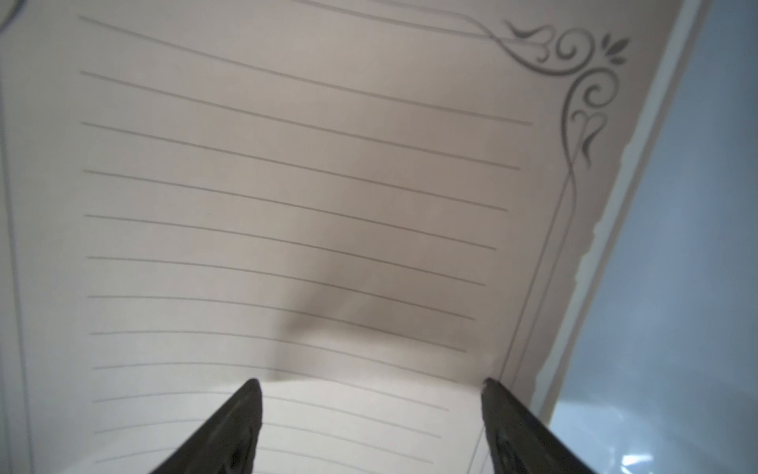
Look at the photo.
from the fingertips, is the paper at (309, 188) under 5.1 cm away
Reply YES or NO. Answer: NO
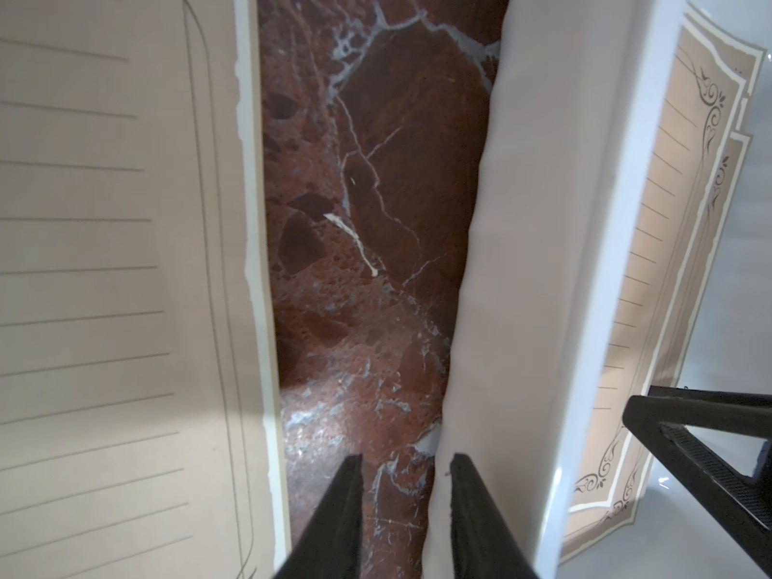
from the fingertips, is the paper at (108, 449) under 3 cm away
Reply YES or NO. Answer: NO
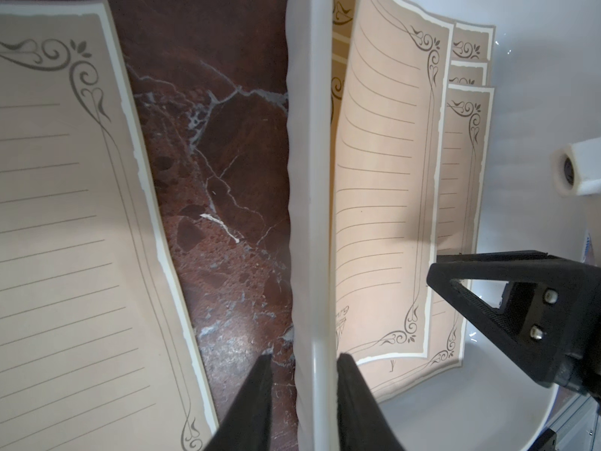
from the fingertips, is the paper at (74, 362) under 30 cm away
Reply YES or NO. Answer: YES
